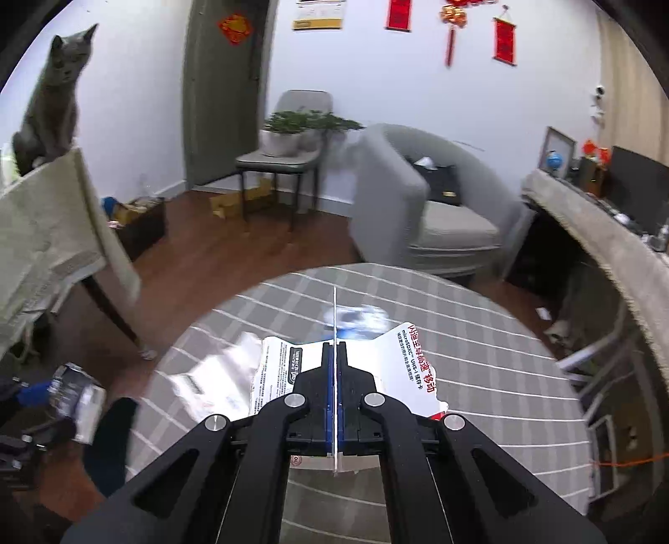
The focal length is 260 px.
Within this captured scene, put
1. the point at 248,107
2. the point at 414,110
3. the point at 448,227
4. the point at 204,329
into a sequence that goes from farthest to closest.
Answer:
the point at 248,107 > the point at 414,110 > the point at 448,227 > the point at 204,329

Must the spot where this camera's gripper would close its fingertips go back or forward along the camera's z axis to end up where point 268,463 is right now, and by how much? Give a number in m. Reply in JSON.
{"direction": "back", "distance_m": 0.079}

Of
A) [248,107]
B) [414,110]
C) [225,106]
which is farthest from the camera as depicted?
[248,107]

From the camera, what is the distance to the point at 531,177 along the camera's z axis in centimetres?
109.8

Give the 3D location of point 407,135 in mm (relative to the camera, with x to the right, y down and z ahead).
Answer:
(386, -770, 1148)

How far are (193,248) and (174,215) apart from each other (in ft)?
1.935

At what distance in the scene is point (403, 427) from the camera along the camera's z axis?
0.063 m

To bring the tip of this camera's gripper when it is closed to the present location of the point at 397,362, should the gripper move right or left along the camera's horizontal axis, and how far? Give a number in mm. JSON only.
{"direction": "right", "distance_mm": 31}

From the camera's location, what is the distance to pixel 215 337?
0.237 metres

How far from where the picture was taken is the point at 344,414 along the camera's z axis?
0.076m

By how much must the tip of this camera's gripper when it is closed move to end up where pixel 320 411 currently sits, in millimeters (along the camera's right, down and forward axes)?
(-6, 6, -52)

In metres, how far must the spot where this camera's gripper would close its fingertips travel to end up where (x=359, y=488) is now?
0.117

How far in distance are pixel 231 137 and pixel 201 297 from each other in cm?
192.1

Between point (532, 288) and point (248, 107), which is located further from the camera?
point (248, 107)

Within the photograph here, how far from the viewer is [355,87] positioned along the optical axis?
1184 millimetres

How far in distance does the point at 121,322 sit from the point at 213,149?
203.0 cm

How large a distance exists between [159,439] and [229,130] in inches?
104.15

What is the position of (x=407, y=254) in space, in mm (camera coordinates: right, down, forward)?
(268, -101, 910)

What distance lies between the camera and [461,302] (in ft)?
1.043

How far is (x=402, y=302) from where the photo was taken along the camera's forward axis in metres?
0.308

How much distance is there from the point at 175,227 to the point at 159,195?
2.136ft

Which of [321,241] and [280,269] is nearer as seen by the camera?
[280,269]

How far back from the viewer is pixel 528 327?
105.1cm

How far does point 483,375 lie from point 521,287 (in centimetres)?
148.5

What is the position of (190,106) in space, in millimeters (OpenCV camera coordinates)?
(-1234, -1510, 1558)

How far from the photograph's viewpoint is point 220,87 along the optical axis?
167.0 cm

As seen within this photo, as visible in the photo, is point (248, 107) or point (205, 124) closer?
point (205, 124)
